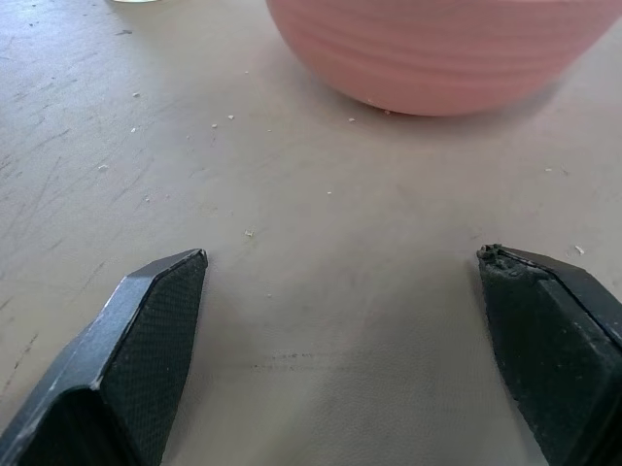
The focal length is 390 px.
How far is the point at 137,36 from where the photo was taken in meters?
0.19

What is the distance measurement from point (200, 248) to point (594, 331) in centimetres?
9.2

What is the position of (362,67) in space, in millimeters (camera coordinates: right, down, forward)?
(18, -54, 124)

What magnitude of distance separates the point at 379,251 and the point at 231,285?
4.2 centimetres

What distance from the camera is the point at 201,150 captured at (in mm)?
136

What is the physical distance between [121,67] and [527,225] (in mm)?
176

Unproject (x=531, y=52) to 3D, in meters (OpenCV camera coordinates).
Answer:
(0.066, -0.053, 0.112)

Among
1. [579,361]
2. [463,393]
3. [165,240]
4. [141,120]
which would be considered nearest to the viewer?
[579,361]

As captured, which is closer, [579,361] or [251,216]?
[579,361]

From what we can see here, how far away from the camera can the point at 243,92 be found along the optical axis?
0.508 ft

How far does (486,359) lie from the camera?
9.1 cm

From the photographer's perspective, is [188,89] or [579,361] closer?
[579,361]

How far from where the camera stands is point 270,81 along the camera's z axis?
0.16 meters

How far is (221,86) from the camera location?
6.20 inches

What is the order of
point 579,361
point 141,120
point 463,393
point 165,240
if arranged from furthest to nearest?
point 141,120 > point 165,240 > point 463,393 > point 579,361

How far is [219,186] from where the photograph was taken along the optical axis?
12.4 centimetres

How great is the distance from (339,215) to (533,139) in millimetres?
78

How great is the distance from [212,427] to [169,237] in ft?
0.18

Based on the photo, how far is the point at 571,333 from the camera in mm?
64

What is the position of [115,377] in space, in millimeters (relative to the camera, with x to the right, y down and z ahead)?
(-30, 22, 59)

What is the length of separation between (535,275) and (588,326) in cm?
1.5

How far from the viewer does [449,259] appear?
0.348 feet

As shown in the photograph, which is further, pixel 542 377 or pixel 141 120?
pixel 141 120
